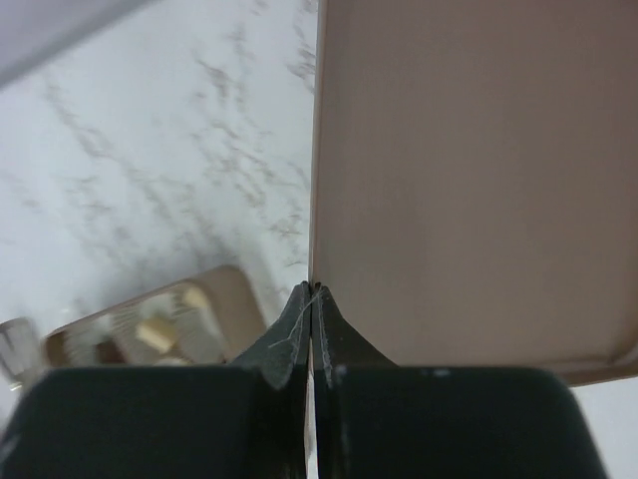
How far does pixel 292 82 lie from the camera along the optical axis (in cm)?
31.0

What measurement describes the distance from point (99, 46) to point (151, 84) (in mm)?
72

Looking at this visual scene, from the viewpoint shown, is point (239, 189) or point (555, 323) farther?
point (239, 189)

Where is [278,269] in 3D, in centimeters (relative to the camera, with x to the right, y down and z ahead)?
(-3.3, 2.5, 33.0)

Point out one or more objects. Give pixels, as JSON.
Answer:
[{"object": "tan panel", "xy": [469, 180]}]

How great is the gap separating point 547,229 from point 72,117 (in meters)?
0.427

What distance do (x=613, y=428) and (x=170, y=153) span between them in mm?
404

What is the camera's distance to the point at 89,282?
401 mm

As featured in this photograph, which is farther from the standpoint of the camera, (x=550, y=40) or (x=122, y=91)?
(x=122, y=91)

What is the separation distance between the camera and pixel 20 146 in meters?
0.414

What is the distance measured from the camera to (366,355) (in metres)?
0.081

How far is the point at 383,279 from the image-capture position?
0.171 meters

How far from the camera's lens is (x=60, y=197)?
15.86 inches

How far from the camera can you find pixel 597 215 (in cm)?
20.8

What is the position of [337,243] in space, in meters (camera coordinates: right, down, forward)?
(0.008, 0.001, 0.163)

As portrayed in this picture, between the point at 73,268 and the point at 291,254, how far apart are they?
0.822ft

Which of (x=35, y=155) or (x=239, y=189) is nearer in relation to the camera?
(x=239, y=189)

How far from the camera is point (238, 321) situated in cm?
28.7
